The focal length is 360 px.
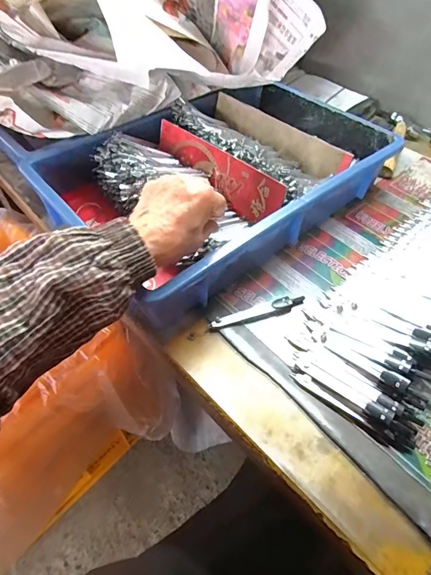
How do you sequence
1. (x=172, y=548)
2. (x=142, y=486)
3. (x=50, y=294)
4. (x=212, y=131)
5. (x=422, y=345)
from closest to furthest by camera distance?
(x=50, y=294) < (x=422, y=345) < (x=172, y=548) < (x=212, y=131) < (x=142, y=486)

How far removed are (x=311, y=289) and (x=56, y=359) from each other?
28.1cm

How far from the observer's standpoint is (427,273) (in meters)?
0.418

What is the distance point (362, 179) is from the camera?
49.4 cm

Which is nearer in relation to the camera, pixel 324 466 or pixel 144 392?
pixel 324 466

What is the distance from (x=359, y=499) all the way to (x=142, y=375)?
0.406 meters

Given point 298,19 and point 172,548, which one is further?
point 298,19

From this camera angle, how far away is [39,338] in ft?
0.873

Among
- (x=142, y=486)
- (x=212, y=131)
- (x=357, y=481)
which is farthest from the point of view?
(x=142, y=486)

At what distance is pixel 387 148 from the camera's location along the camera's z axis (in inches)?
19.05

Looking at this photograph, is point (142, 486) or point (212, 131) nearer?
point (212, 131)

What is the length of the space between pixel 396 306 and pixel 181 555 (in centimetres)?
34.5

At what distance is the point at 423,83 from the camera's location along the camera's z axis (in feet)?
2.052

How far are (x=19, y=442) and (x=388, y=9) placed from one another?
89.9 cm

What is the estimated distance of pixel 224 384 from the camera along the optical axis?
35.6 centimetres

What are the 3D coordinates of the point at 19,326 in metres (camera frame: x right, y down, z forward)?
(-0.139, 0.028, 0.258)

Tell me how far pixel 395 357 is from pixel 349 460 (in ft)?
0.341

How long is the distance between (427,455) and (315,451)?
0.317 feet

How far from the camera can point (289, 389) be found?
1.136 feet

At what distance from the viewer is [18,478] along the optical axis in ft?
1.733

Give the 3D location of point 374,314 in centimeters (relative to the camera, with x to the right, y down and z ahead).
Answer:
(16.7, 2.8, 38.3)

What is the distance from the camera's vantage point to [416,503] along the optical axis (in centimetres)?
28.9

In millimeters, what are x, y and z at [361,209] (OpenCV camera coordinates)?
(210, -112, 523)
